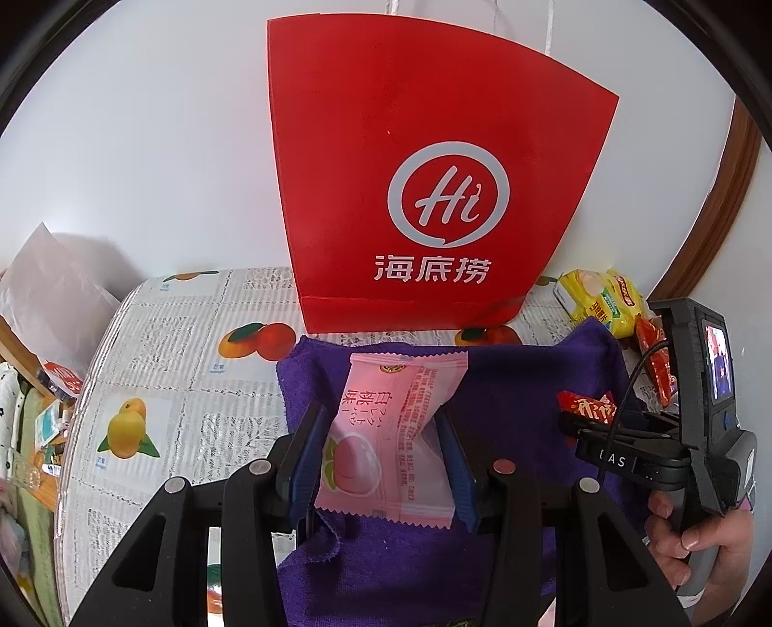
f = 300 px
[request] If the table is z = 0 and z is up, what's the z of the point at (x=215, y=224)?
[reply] 6.9 cm
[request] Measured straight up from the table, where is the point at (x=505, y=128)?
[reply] 21.2 cm
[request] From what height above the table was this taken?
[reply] 22.8 cm
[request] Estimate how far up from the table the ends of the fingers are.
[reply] 10.6 cm
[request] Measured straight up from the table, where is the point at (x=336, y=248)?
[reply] 10.5 cm
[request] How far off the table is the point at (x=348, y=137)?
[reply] 19.1 cm
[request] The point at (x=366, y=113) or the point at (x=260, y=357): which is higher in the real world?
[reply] the point at (x=366, y=113)
